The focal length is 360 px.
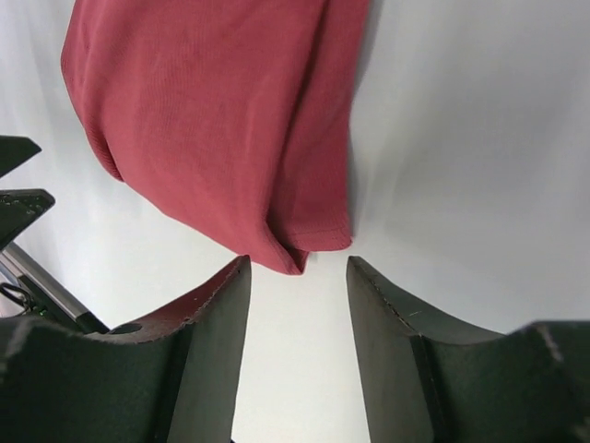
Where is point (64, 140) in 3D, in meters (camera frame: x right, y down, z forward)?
(-0.218, -0.073, 0.341)

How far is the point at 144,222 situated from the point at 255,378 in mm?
156

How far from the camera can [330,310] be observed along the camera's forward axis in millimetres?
213

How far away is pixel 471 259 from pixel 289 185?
91mm

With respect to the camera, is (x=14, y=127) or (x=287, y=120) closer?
(x=287, y=120)

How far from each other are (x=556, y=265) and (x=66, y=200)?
0.418m

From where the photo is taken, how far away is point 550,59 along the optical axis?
0.395ft

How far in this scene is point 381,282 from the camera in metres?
0.109

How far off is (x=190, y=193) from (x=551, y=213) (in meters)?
0.181

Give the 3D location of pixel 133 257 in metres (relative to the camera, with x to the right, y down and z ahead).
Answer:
(-0.150, 0.035, 0.332)

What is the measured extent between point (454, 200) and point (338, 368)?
13.0cm

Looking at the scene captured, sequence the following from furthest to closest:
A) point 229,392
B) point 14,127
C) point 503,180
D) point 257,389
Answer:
1. point 14,127
2. point 257,389
3. point 503,180
4. point 229,392

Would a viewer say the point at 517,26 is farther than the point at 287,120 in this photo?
No

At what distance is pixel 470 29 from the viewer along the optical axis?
0.430ft

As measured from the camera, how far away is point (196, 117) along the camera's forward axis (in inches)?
7.69

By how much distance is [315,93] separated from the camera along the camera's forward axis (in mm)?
159

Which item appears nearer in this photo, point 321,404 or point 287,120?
point 287,120

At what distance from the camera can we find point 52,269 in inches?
18.30

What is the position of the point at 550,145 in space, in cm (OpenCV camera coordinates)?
(9.1, -2.6, 12.7)

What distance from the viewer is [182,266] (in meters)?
0.289

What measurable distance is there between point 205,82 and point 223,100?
0.015 meters

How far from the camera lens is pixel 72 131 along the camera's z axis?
32.6 cm

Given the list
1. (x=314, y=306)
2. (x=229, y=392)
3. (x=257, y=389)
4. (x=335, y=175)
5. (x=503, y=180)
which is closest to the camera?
(x=229, y=392)
